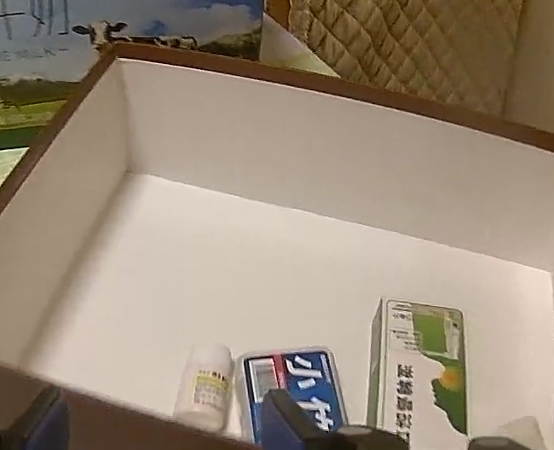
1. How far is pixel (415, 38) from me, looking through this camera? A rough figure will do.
About 78 centimetres.
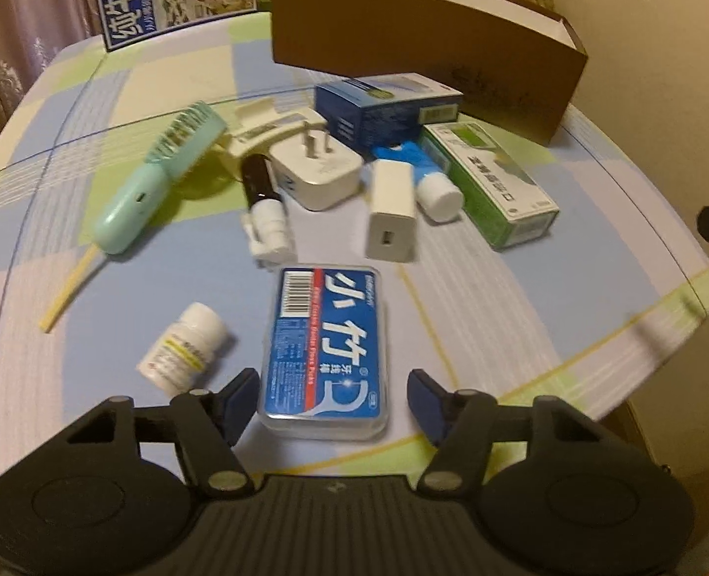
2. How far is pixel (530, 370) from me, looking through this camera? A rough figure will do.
About 20 centimetres.
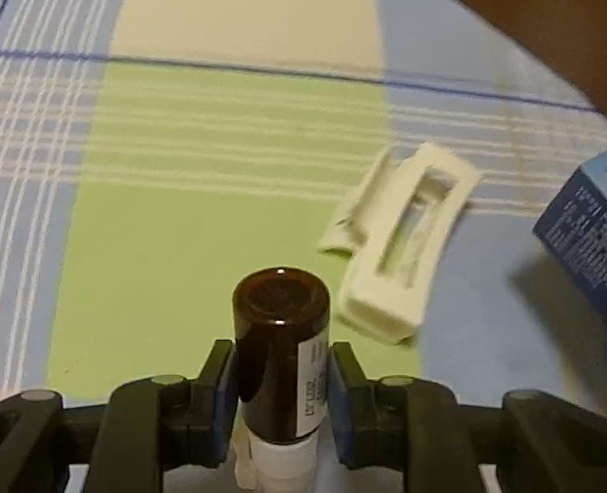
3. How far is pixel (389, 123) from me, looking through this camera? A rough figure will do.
About 30 centimetres.
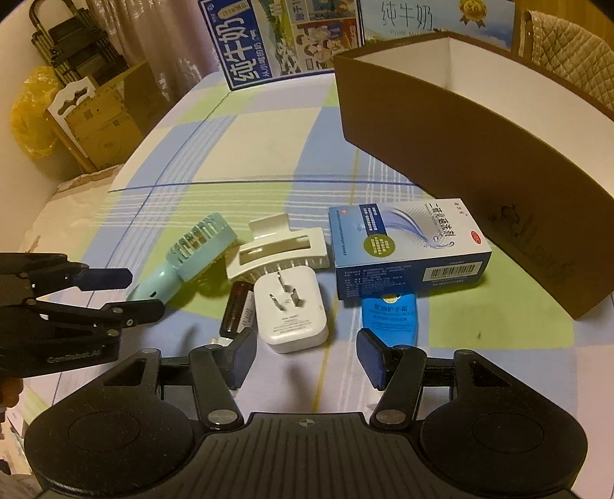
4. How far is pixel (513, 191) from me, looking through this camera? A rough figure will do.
About 18 centimetres.
